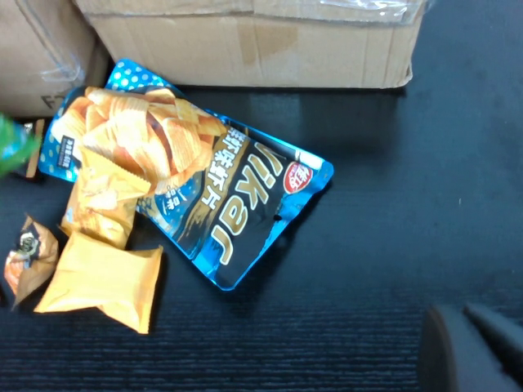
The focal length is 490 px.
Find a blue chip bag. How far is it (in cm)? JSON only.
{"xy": [224, 202], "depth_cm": 39.5}
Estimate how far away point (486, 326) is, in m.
0.102
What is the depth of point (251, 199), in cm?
40.0
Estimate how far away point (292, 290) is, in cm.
40.1
